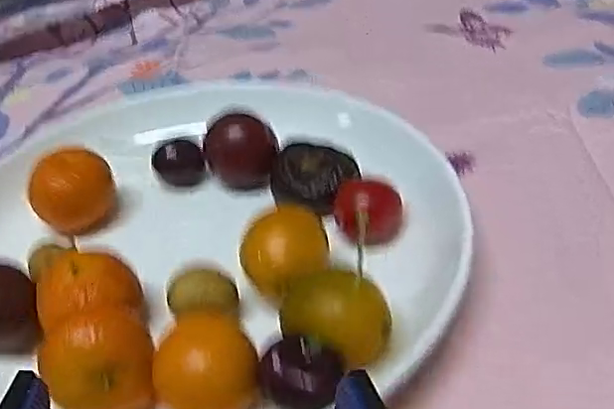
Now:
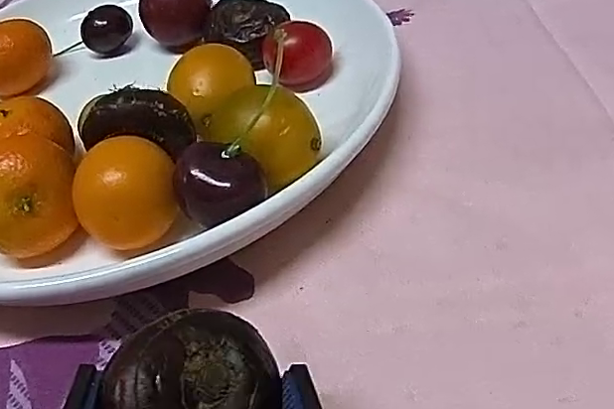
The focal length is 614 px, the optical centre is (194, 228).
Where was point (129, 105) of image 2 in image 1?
[208, 282]
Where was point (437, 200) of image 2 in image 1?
[502, 380]
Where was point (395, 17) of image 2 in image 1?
[459, 165]
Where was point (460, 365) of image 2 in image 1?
out of view
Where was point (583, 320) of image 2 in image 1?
out of view
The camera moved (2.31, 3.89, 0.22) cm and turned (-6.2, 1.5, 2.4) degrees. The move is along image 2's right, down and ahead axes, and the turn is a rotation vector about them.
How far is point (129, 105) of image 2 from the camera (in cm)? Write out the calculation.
In image 1: (208, 282)
Lens distortion: small
Corrected for the turn = (208, 282) rotated by (6.2, -1.5, -2.4) degrees = (193, 215)
Disparity in y = 215 − 105 = 110 px
Pixels from centre = 215 − 228 = -13 px
Depth = (focal length × move down − pixels from centre × move ahead) / disparity = (614 × 3.89 − (-13) × 0.22) / 110 = (2388.46 − (-2.86)) / 110 = 2391.32 / 110 = 21.7 cm
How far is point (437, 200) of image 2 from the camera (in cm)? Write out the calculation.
In image 1: (502, 380)
Lens distortion: too large to triangulate
Depth ≈ 20.5 cm
